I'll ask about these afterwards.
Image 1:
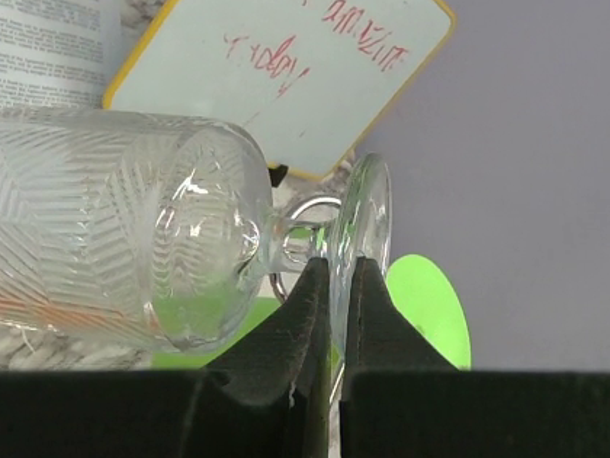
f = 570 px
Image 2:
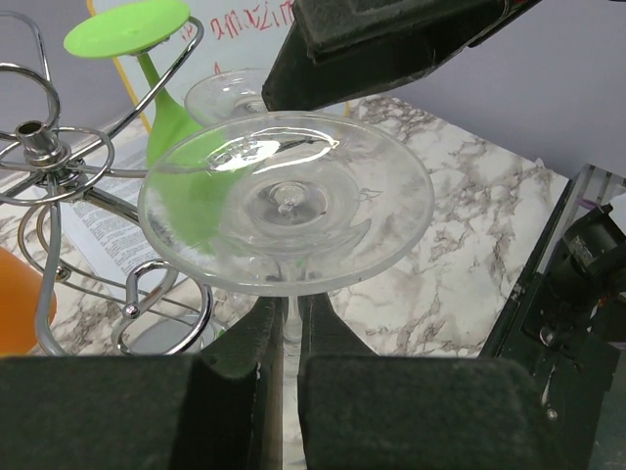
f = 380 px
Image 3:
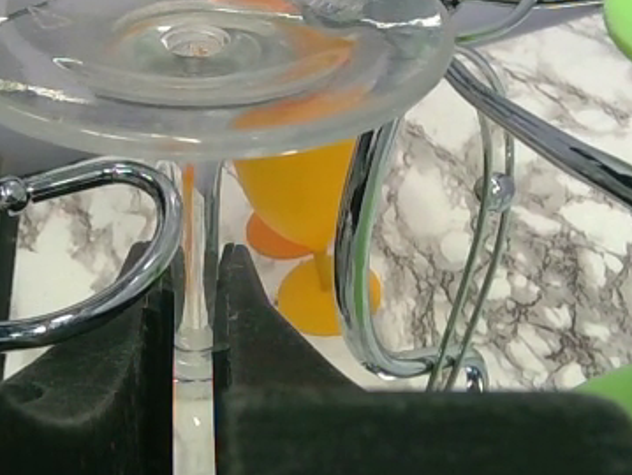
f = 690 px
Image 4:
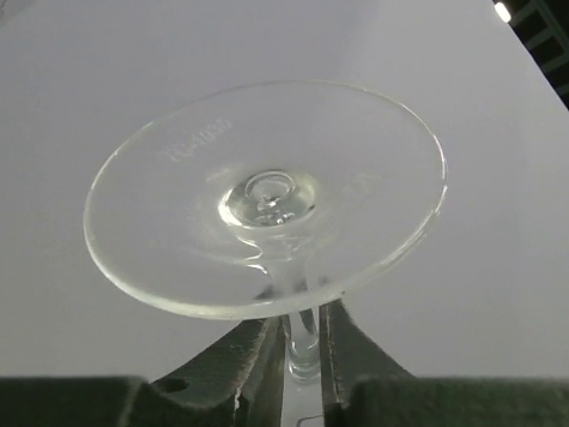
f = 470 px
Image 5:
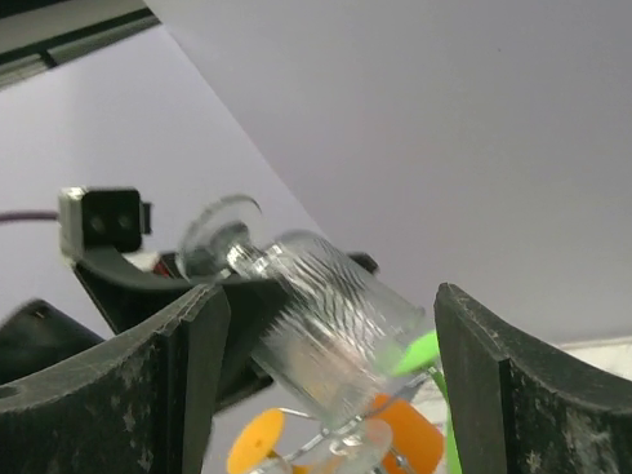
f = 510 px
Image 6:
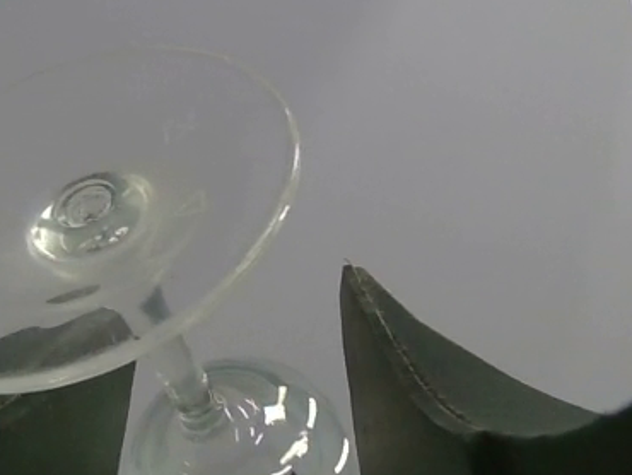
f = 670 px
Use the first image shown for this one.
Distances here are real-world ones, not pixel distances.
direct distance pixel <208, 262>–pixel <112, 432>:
5 in
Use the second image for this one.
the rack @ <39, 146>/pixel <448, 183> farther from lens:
pixel <448, 183>
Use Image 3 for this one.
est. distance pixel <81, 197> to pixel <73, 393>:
24 in
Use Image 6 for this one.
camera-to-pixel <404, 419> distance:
3 in
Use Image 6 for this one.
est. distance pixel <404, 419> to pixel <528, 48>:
25 in
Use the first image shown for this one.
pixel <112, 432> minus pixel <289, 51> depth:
-21 in
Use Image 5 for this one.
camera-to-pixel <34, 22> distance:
98 in
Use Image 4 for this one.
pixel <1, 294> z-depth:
27 in
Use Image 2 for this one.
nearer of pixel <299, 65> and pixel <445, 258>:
pixel <299, 65>
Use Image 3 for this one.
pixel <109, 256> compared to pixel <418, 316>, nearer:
pixel <418, 316>
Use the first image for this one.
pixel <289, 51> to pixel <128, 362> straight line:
13 in
